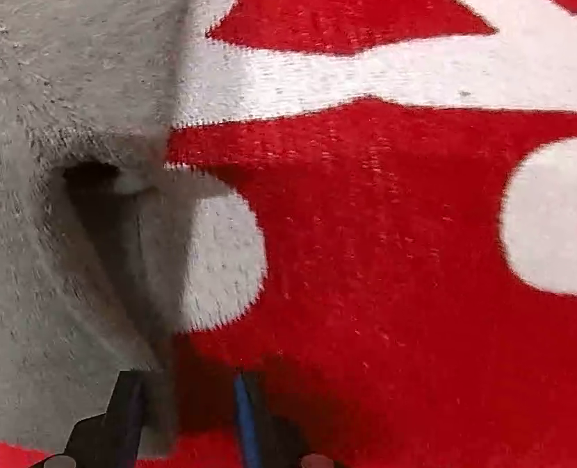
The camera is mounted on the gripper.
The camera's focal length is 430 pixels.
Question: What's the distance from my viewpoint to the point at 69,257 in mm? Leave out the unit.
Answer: 115

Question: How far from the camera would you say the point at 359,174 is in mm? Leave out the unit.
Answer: 120

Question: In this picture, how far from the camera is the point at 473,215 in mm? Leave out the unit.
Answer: 120

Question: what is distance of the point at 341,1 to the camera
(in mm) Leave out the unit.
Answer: 119

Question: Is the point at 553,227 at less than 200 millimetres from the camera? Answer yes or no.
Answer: Yes.

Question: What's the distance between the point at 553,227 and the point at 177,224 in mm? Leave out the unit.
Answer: 118

